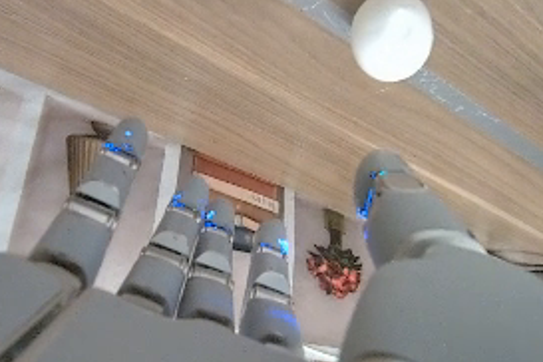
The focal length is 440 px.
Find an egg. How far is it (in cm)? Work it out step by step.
Location: (392, 34)
Opposite edges: (361, 4), (423, 66)
Size in pixels = sqrt((423 - 361)**2 + (66 - 4)**2) = 88 px
Physical size ~ 4.8 cm
Distance from the camera = focal length * physical size / size in pixels = 440 * 4.8 / 88 = 24.0 cm
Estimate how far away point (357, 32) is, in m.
0.250
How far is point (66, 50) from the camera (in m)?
0.372
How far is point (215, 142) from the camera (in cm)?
48.7
